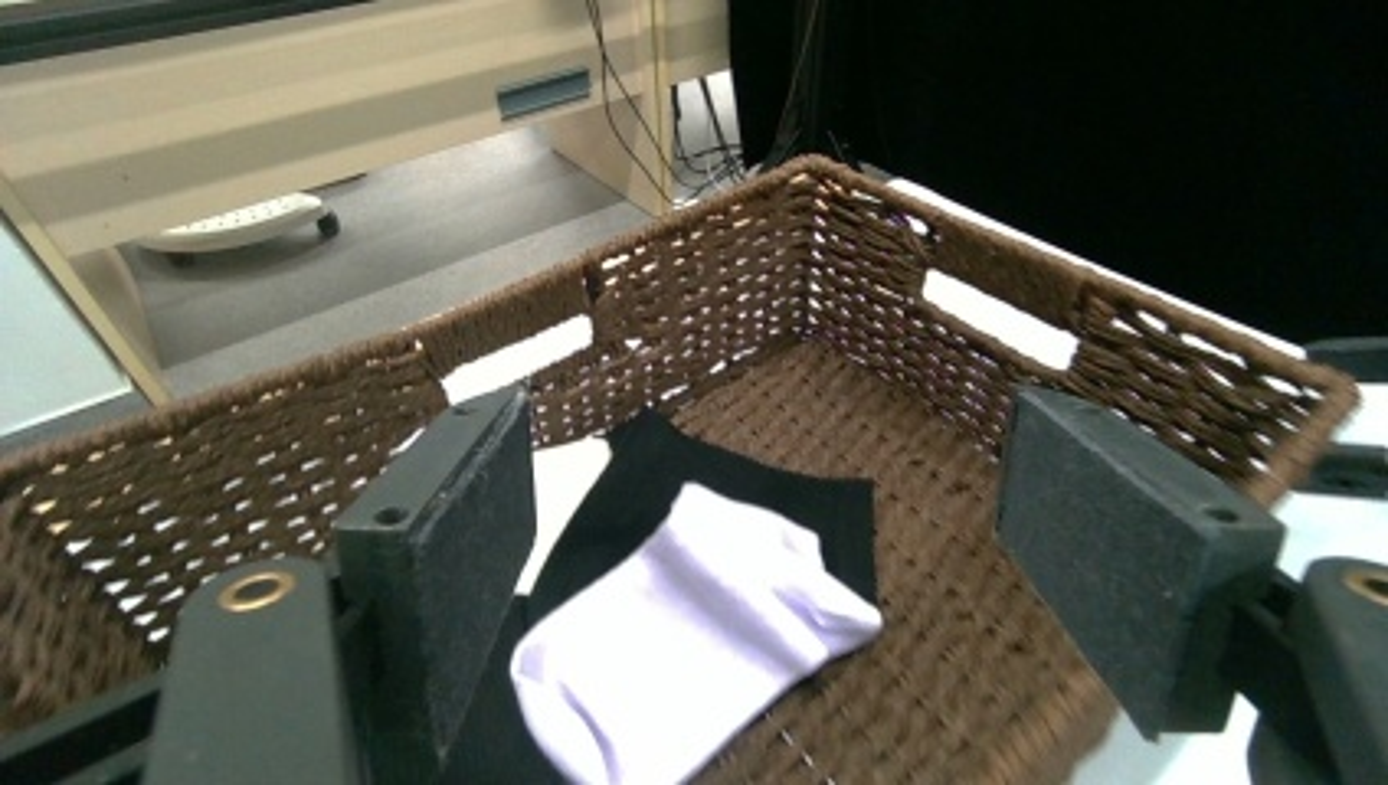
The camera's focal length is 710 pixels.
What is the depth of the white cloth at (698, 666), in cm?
28.0
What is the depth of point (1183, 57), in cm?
103.6
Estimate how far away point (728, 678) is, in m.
0.277
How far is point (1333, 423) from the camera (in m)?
0.227
